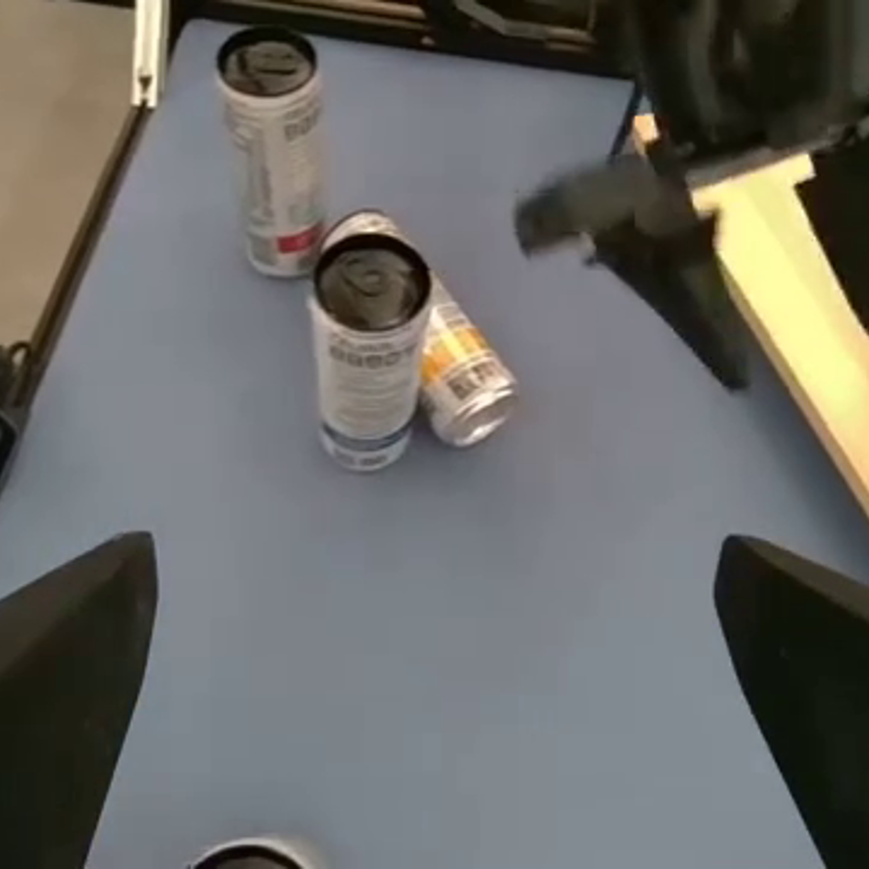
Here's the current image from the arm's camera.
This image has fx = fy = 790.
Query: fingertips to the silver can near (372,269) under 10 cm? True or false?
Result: False.
